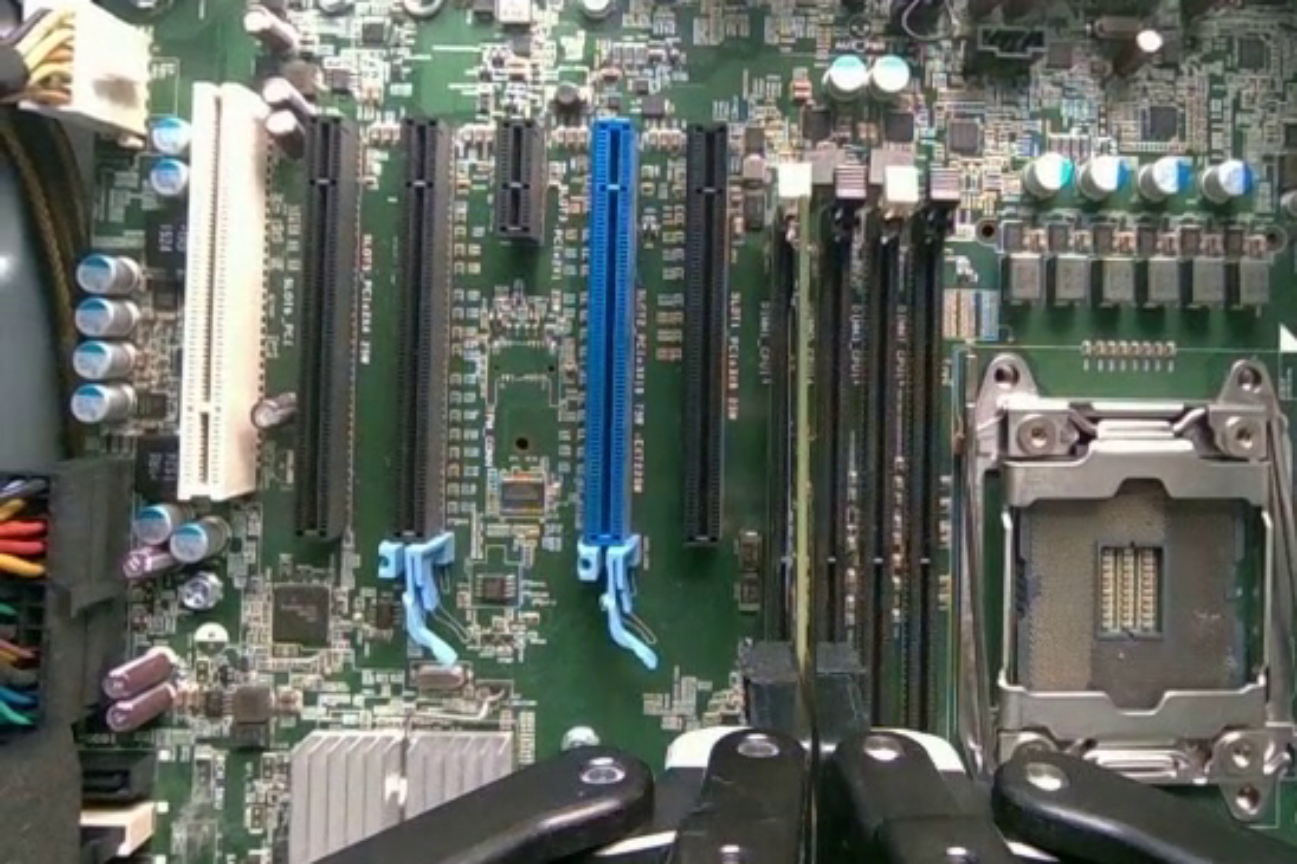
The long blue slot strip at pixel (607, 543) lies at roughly 7.8 inches from the camera.
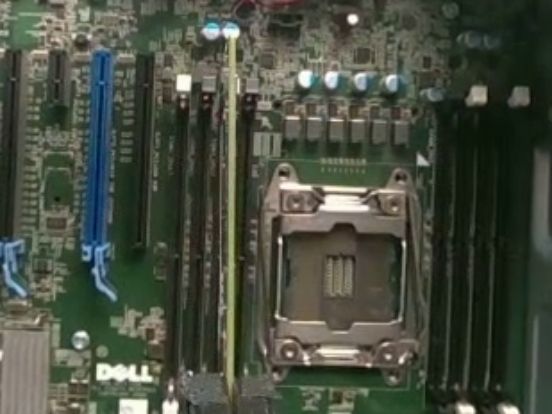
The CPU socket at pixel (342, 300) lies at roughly 13.1 inches from the camera.
